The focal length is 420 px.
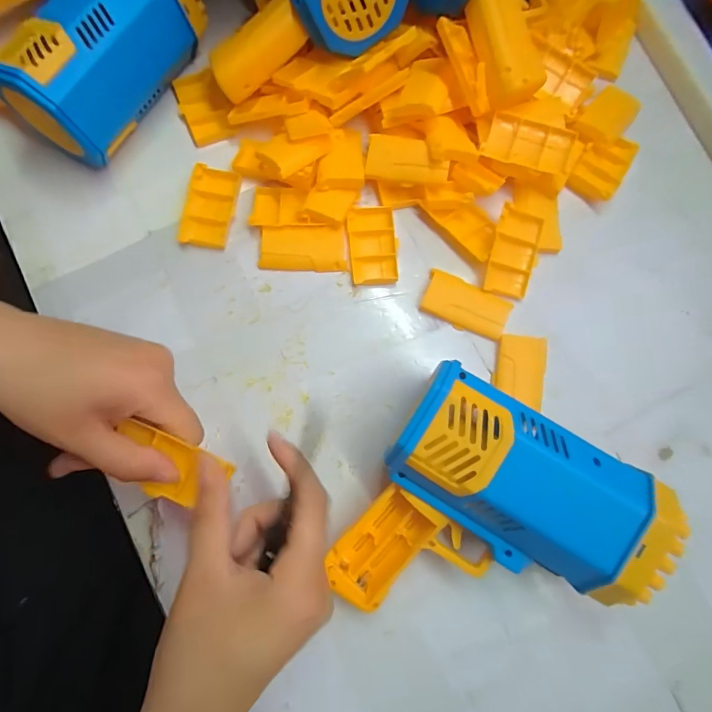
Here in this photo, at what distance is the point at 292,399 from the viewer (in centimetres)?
30.4

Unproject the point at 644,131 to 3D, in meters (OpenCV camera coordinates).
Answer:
(0.251, -0.195, 0.363)

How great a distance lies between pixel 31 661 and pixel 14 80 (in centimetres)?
39.1

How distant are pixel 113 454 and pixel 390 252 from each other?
0.740 feet

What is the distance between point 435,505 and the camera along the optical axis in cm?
24.0

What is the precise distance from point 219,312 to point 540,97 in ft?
0.982

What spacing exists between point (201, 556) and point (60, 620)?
0.751ft

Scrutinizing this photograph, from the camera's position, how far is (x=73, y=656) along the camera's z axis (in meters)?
0.305

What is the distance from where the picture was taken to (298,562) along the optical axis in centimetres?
18.4

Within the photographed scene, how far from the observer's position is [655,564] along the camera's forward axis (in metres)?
0.209

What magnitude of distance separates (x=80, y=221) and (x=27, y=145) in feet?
0.272

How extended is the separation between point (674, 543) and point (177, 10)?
18.47 inches

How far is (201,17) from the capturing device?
1.101 ft

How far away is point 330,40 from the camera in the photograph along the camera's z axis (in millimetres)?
314

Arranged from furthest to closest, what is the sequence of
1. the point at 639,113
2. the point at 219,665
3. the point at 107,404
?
1. the point at 639,113
2. the point at 107,404
3. the point at 219,665

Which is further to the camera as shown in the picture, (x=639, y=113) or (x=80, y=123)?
(x=639, y=113)

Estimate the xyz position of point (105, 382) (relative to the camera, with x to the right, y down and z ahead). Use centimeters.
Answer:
(-11.9, 1.2, 19.8)

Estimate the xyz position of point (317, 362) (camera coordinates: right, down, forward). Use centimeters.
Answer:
(-2.9, 0.5, 31.0)

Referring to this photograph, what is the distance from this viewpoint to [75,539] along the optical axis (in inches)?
13.32

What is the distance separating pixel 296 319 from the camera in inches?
12.34

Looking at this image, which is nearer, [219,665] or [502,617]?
[219,665]

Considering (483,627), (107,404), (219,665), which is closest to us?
(219,665)

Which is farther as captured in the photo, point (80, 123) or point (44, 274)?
point (44, 274)
